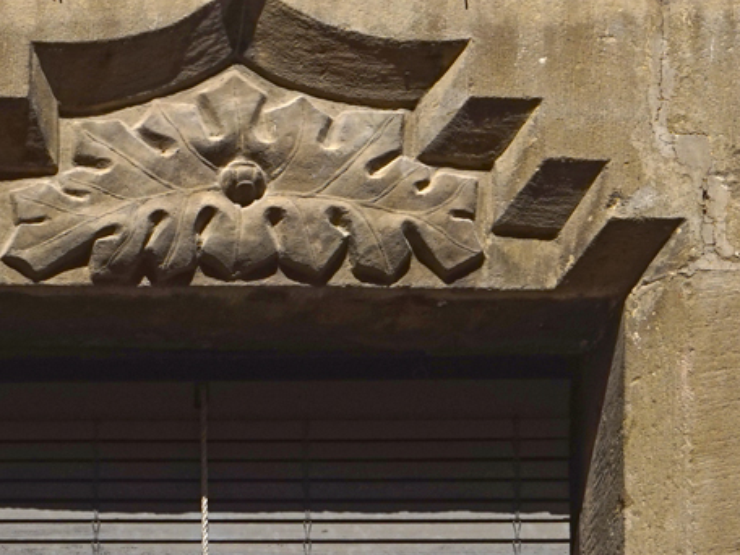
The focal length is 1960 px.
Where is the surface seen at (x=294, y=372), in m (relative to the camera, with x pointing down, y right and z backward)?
(0.22, -0.17, -4.48)

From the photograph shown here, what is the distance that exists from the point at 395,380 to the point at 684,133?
89 centimetres

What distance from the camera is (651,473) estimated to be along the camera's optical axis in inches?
158

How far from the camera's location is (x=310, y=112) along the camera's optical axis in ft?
13.7

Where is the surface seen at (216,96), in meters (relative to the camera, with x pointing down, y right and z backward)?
(-0.38, -0.33, -4.17)

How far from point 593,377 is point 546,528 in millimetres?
362

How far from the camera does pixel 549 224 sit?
4.18m

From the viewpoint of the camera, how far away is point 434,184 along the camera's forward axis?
417cm

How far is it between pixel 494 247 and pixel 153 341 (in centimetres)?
81

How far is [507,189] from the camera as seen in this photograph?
413cm

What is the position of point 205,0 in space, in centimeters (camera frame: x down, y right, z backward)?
(-58, -34, -408)

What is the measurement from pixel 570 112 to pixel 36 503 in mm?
1455

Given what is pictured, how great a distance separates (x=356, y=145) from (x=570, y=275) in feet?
1.73

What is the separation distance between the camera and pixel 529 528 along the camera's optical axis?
4402 mm

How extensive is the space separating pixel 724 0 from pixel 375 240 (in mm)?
879

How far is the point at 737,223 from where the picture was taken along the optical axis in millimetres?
4065

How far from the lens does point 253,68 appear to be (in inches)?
165

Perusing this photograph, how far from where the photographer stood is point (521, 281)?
4.18 meters
